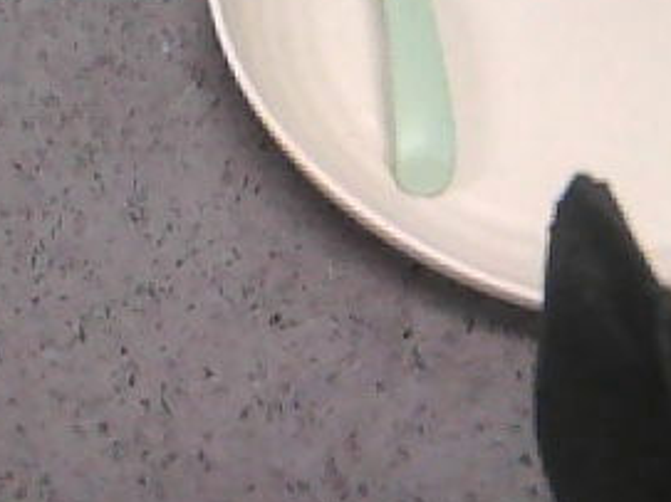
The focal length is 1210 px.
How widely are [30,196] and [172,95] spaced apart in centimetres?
5.1

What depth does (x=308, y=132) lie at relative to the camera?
340 millimetres

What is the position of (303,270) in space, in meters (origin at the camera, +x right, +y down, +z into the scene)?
(-0.008, 0.005, 0.320)

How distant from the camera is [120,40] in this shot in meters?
0.353

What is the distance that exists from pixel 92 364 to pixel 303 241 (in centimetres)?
6.4

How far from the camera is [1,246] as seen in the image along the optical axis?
313mm

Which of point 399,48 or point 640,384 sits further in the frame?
point 399,48

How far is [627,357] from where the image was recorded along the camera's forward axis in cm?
10.0

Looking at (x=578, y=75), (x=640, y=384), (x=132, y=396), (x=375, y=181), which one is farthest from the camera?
(x=578, y=75)

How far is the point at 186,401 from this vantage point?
0.979 feet

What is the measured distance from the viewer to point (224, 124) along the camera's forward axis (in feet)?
1.120

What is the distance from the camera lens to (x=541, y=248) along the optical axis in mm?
334

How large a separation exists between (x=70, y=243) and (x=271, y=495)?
0.083 metres

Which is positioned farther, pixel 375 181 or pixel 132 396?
pixel 375 181

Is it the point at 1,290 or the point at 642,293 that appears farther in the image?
the point at 1,290

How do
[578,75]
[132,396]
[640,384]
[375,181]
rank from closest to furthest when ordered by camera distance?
[640,384] < [132,396] < [375,181] < [578,75]

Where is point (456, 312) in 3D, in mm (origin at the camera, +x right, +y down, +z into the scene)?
(31, 15, 321)

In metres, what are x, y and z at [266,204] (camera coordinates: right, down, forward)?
(-0.019, -0.013, 0.330)

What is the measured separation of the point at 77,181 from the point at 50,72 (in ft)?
0.127

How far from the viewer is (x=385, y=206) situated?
0.332 metres

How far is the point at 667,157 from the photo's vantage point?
1.165 feet

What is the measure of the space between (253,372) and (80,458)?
4.6cm

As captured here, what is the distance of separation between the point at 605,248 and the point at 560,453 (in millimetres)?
20
